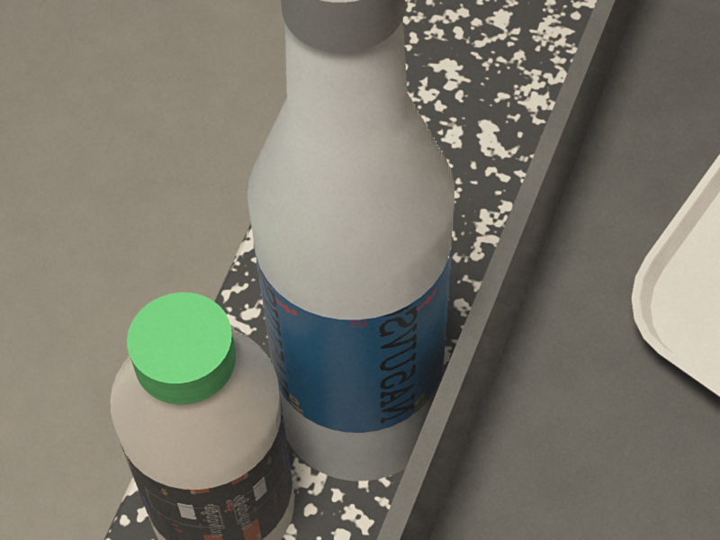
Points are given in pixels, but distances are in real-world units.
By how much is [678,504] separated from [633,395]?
45mm

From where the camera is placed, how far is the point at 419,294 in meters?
0.404

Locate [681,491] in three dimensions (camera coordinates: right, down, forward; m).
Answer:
(0.115, 0.079, 0.491)

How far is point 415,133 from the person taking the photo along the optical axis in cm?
36.9

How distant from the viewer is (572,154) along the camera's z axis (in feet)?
1.804

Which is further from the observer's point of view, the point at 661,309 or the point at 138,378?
the point at 661,309

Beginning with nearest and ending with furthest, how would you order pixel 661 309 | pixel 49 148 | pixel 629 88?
pixel 661 309
pixel 629 88
pixel 49 148

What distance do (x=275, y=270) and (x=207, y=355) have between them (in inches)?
1.23

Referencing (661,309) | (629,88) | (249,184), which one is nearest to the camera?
(249,184)

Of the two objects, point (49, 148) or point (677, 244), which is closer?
point (677, 244)

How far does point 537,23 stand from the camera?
616 mm

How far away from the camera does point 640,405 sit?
510 millimetres

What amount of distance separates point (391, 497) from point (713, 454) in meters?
0.118

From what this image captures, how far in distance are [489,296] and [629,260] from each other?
0.113 metres

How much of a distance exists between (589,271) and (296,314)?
0.172m

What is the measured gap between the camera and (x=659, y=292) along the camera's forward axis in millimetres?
525

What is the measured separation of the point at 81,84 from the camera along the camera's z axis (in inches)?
70.29

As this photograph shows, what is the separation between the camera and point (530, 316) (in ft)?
1.742

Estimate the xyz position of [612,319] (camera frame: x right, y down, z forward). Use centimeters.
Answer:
(9.7, 1.9, 52.9)

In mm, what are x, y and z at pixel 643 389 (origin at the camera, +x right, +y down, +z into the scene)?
(105, 44, 513)

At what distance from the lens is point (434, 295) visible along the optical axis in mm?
414

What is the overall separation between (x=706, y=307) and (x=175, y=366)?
0.723ft
